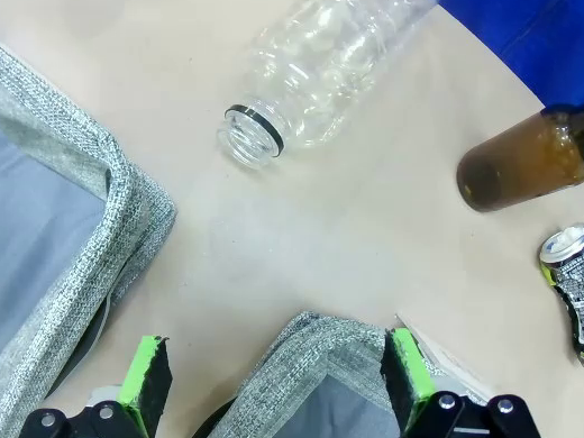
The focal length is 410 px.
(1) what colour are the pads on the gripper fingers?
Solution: The gripper finger pads are bright green.
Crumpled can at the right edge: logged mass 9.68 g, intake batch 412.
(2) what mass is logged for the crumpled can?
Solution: 9.68 g
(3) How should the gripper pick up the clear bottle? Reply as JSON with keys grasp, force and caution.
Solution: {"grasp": "close the fingers across the body or neck", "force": "light", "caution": "thin walls can buckle and it may roll"}
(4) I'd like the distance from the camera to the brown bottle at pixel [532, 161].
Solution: 0.228 m
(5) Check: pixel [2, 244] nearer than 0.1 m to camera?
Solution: No
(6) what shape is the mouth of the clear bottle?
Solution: The mouth of the clear bottle is round.
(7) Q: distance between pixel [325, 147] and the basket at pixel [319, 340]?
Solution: 0.153 m
